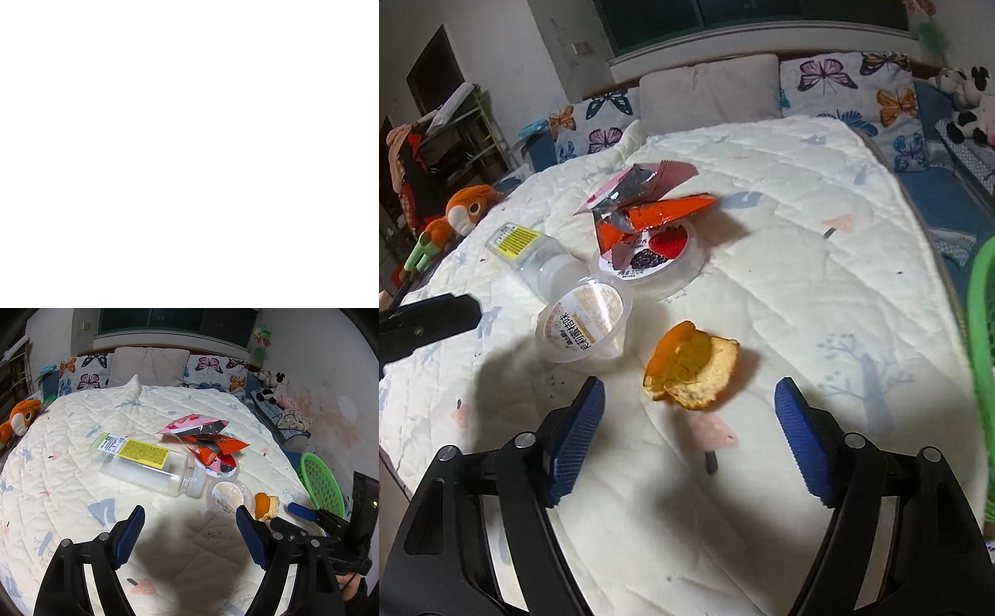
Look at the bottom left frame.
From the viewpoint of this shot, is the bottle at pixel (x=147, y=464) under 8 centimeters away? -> No.
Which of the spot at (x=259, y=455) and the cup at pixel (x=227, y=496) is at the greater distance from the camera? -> The spot at (x=259, y=455).
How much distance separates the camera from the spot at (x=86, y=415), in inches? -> 11.6 inches.
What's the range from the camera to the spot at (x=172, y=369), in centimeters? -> 87.9 centimeters.
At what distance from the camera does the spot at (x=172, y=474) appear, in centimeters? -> 22.4 centimeters.
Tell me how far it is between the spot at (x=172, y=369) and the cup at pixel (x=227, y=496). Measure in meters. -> 1.039 meters.
